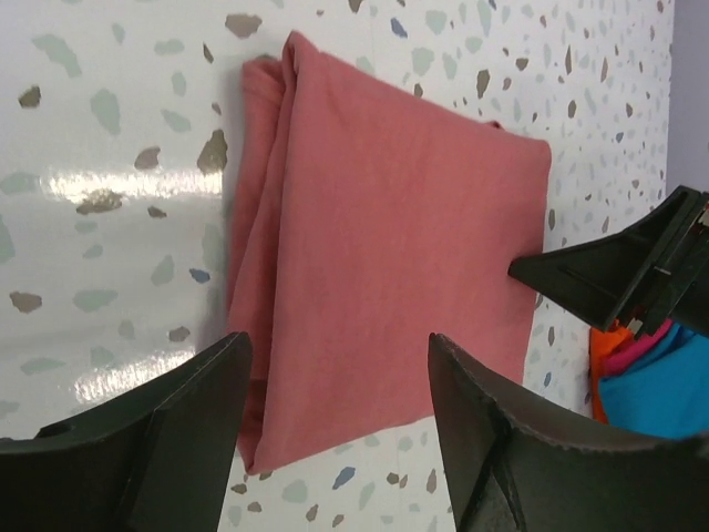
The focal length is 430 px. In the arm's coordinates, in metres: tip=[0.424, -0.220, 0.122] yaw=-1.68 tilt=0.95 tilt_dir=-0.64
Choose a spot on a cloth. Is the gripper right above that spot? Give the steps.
Cloth: pixel (388, 210)
Where the gripper would land: (240, 306)
Offset right in the picture ≈ 0.087 m
Offset up in the picture ≈ 0.053 m
Picture right, in the arm's axes = (cos(yaw), sin(yaw)) = (cos(-1.68), sin(-1.68)) = (-0.109, -0.994)
Picture up, in the arm's axes = (-sin(yaw), cos(yaw)) = (0.994, -0.109)
Move = offset right × picture right + offset up × picture up = 0.087 × (-0.109, -0.994) + 0.053 × (0.994, -0.109) = (0.043, -0.092) m
Target = tip + move = (0.424, -0.220) + (0.043, -0.092) = (0.467, -0.312) m
Length of the move = √(0.043² + (-0.092)²) = 0.102 m
Lined up (within 0.02 m)? 0.102 ≥ 0.02, so no
